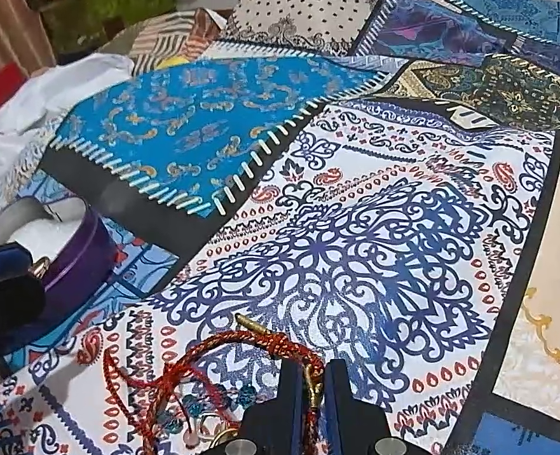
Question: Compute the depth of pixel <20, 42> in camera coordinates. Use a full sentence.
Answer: From where the picture was taken, pixel <20, 42> is about 1340 mm away.

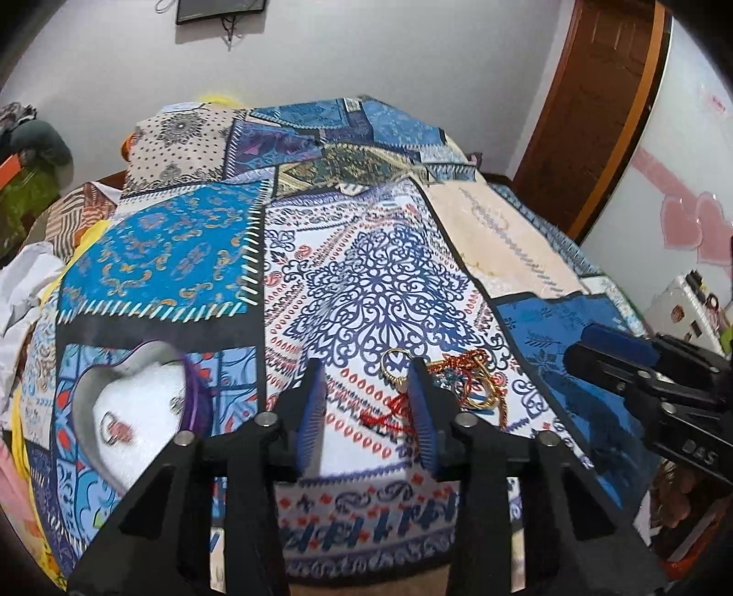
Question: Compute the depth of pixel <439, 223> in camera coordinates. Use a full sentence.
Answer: From where the picture was taken, pixel <439, 223> is about 249 mm away.

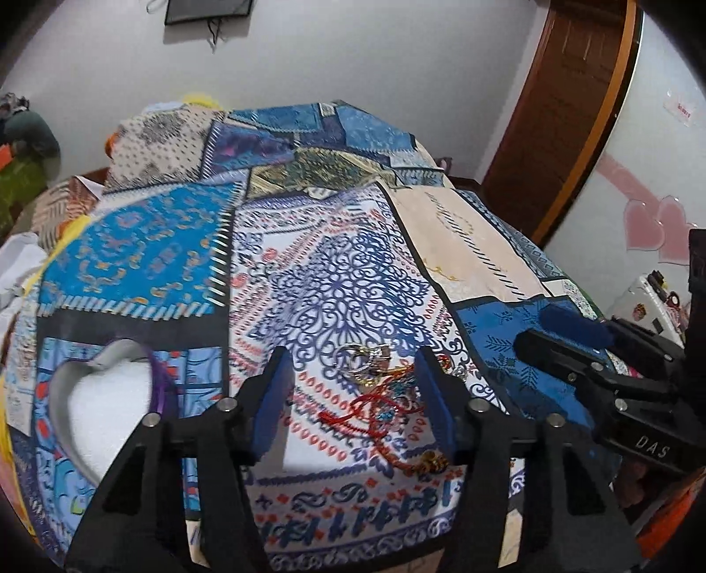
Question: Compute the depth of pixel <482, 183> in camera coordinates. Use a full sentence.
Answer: From where the picture was taken, pixel <482, 183> is about 1993 mm away.

